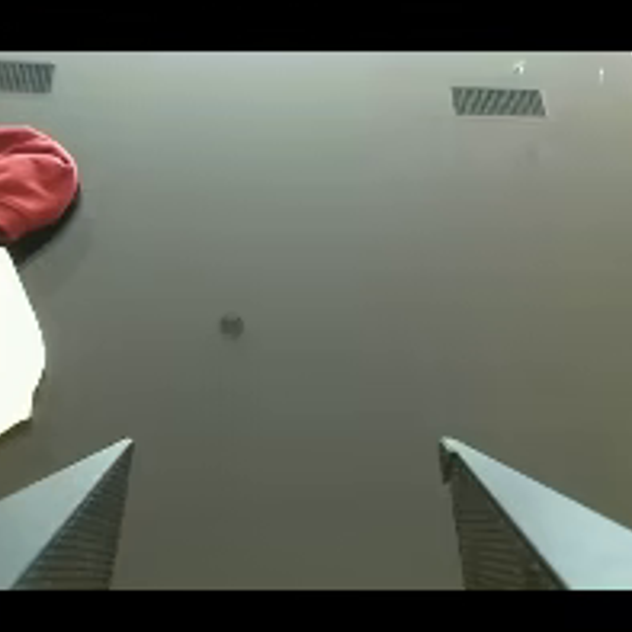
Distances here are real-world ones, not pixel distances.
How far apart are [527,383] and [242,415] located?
0.752 feet

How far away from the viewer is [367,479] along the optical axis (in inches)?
22.23

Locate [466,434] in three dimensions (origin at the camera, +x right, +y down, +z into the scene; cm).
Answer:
(11.5, 9.1, 59.2)

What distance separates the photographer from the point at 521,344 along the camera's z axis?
643 mm

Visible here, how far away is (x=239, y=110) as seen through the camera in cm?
79.3

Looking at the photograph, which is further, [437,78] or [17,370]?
[437,78]

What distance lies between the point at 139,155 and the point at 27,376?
26.5 centimetres

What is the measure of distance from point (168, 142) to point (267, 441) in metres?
0.341

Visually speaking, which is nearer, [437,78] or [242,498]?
[242,498]

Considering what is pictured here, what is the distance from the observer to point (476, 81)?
0.839m

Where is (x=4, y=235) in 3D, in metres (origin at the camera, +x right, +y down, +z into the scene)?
(-0.270, -0.070, 0.661)

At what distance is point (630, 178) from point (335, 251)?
308mm

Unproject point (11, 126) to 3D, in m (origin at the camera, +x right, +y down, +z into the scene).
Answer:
(-0.293, -0.182, 0.734)

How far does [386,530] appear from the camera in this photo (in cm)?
54.0

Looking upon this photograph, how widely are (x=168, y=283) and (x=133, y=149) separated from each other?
173 millimetres

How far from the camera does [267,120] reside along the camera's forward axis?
0.787 metres

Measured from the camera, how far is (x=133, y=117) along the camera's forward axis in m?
0.780

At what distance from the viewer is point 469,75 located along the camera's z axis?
84.5 cm

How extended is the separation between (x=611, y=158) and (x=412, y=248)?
242 millimetres

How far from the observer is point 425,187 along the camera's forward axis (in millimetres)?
742
